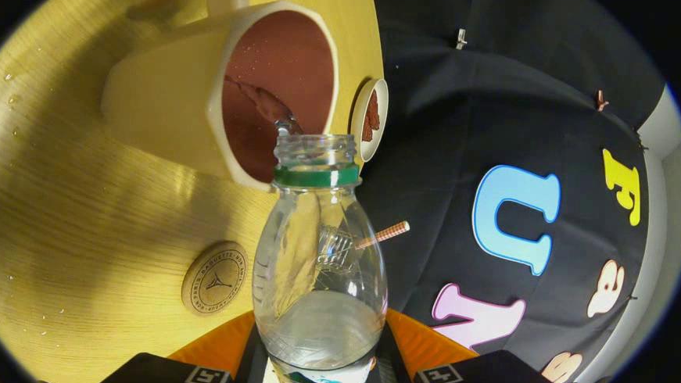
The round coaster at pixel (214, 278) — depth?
Looks like 23.9 centimeters.
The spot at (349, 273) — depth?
Looks like 8.7 centimeters.
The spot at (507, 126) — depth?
Looks like 67.4 centimeters.
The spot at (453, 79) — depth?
Looks like 76.3 centimeters.
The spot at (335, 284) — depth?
Looks like 8.6 centimeters.
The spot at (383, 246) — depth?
Looks like 61.9 centimeters.
